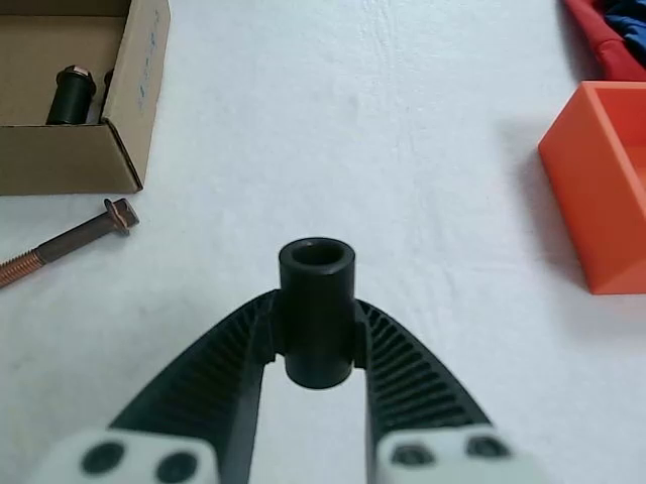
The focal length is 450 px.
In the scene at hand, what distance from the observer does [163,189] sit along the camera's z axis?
250 mm

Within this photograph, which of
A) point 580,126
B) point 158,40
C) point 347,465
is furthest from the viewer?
point 158,40

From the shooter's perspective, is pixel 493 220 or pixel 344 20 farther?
pixel 344 20

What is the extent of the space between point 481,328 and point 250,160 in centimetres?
15.6

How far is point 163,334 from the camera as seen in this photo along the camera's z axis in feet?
0.69

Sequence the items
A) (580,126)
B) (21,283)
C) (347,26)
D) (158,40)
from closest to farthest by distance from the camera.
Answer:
(21,283) → (580,126) → (158,40) → (347,26)

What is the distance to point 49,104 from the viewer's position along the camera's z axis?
0.888 ft

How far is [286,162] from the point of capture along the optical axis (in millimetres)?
266

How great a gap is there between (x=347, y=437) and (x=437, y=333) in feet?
0.21

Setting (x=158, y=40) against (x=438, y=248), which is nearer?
(x=438, y=248)

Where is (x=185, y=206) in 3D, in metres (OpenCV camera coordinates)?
(-0.079, -0.020, 0.246)

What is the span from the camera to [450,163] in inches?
10.76

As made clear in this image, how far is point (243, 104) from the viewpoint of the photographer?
28.6cm

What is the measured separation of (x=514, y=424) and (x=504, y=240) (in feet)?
0.31

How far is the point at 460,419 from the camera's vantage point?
86 mm

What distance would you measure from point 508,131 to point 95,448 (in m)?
0.28

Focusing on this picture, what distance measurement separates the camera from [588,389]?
0.21 m

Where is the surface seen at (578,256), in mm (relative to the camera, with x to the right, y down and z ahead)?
(133, 8, 246)

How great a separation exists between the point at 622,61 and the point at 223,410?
33.5 centimetres

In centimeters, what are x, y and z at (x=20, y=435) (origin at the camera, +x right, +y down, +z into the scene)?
(-12.7, 7.9, 18.4)

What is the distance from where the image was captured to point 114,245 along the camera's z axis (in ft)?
0.76

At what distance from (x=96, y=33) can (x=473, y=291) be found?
29.0 cm

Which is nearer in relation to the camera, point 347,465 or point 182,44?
point 347,465
